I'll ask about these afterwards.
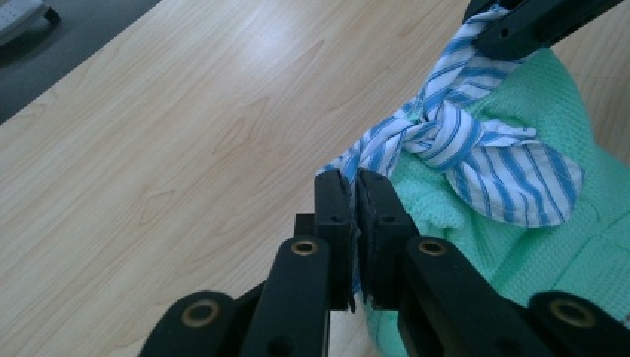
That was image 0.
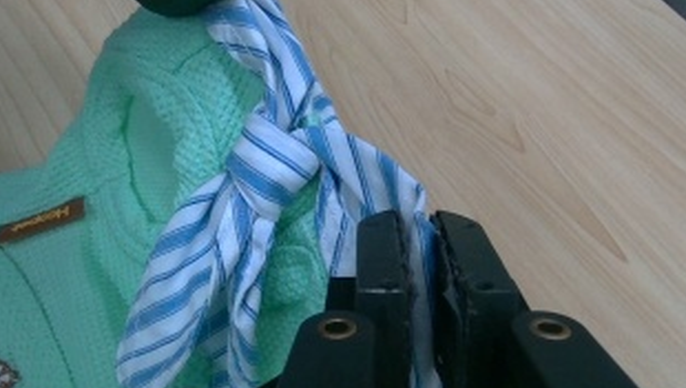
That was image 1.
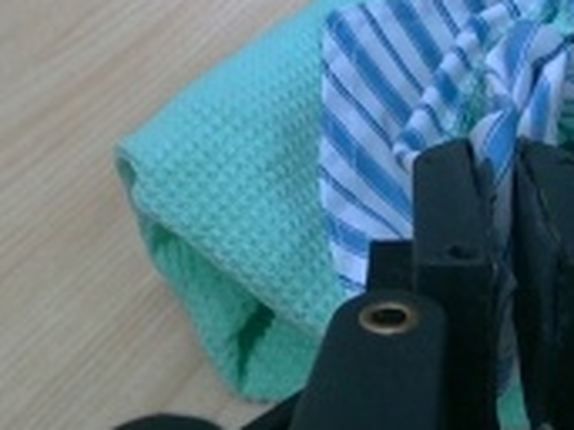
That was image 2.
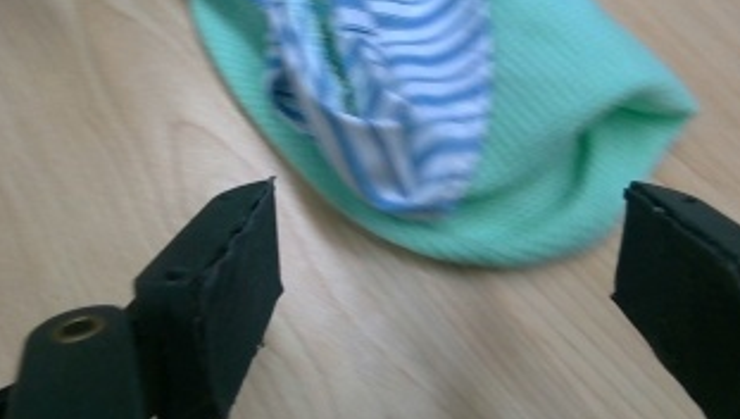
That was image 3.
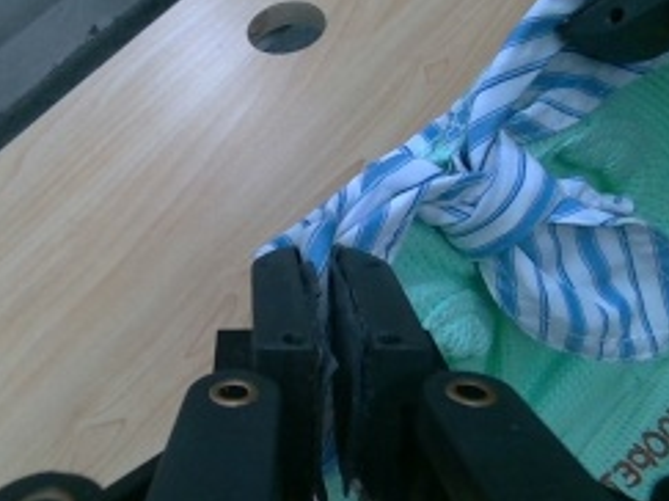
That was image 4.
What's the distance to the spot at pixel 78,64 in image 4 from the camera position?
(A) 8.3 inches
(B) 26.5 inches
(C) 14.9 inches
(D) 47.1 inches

(D) 47.1 inches

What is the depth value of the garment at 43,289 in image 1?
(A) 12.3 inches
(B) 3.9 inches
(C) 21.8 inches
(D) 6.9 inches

(D) 6.9 inches

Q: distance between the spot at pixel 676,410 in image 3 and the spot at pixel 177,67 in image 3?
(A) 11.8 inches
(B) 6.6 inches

(B) 6.6 inches

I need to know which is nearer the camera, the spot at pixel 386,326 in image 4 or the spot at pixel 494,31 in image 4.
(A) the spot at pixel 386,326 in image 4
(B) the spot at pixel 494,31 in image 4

(A) the spot at pixel 386,326 in image 4

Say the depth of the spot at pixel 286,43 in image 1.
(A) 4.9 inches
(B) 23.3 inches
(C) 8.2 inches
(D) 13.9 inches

(A) 4.9 inches

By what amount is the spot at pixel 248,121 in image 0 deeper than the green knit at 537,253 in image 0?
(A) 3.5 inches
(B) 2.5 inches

(A) 3.5 inches

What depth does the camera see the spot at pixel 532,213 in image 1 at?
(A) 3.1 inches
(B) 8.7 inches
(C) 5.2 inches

(B) 8.7 inches

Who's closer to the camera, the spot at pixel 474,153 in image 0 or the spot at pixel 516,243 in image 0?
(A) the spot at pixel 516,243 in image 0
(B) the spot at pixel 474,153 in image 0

(B) the spot at pixel 474,153 in image 0

